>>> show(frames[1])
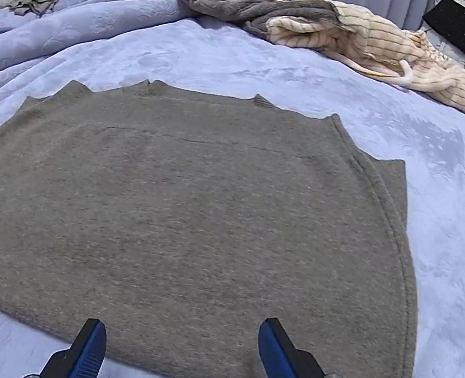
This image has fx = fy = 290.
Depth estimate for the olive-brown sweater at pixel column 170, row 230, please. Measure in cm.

About 18.7cm

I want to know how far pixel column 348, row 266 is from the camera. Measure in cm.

About 17.9cm

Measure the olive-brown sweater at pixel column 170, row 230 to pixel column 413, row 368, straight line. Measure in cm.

About 20.0cm

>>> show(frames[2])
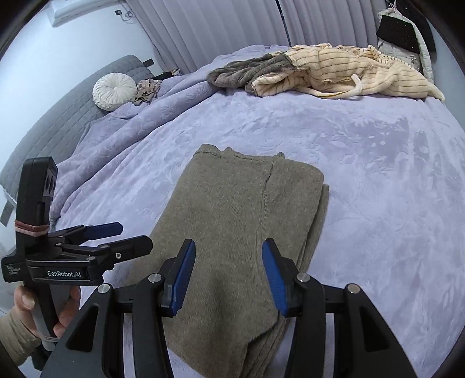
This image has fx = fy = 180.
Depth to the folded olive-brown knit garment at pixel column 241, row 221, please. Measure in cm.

About 20.5cm

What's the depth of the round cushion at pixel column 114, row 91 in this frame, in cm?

About 95.3cm

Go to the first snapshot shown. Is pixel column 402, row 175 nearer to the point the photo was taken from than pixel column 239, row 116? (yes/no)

Yes

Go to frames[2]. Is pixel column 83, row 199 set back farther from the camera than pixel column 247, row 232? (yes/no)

Yes

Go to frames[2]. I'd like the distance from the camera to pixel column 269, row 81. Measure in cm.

About 38.2cm

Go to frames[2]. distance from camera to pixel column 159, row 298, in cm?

About 6.7cm

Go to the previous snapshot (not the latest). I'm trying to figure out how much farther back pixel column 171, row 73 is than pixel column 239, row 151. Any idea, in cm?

About 10.4cm

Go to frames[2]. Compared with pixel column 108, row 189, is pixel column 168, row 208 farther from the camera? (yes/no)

No

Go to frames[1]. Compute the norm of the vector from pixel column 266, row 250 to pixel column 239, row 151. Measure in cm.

About 10.8cm

